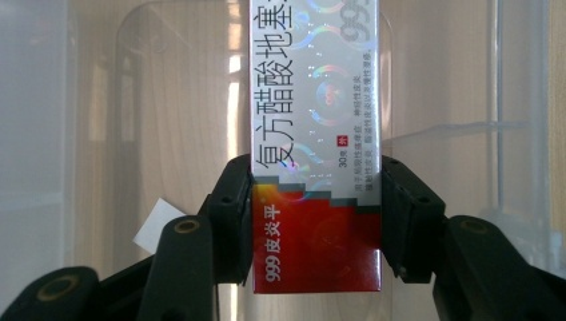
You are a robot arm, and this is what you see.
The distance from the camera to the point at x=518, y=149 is 6.9 in.
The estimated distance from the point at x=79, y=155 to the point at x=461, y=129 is 9.6 in.
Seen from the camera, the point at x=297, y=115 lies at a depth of 3.5 in.
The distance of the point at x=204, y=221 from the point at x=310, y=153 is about 1.5 in.
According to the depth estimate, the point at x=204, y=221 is 2.8 in from the camera.
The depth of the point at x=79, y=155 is 7.4 in.
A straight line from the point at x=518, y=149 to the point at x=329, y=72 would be 6.2 in long.
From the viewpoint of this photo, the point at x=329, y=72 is 3.5 in away.
